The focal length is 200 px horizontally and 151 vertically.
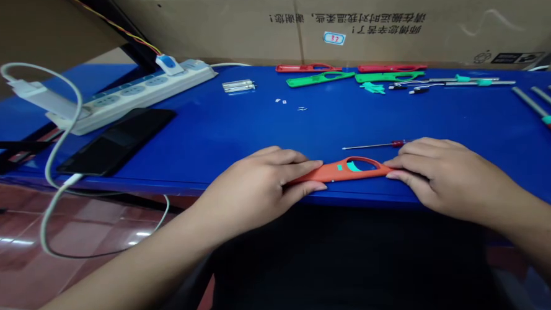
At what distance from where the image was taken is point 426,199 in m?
0.18

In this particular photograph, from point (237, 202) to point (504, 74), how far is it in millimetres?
598

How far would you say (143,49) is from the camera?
0.50 metres

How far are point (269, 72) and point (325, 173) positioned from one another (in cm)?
35.7

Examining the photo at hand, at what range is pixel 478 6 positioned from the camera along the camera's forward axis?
234mm

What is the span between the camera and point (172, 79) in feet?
1.40

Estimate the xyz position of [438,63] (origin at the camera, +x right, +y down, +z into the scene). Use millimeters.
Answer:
(354, -265, 348)

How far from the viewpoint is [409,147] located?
0.20m

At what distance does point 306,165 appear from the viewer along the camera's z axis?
228 millimetres

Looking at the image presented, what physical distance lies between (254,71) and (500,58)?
1.752ft

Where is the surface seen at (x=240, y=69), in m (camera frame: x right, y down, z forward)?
(-0.080, -0.267, 0.475)

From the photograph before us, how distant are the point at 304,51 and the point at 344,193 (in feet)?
1.32

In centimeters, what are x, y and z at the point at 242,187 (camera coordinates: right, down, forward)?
(-2.6, 3.7, 19.2)

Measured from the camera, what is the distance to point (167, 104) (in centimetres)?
42.4

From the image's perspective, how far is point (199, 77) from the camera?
0.44 metres

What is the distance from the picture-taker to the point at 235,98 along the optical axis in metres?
0.40

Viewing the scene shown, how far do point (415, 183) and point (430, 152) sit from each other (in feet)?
0.17

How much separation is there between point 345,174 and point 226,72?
413mm
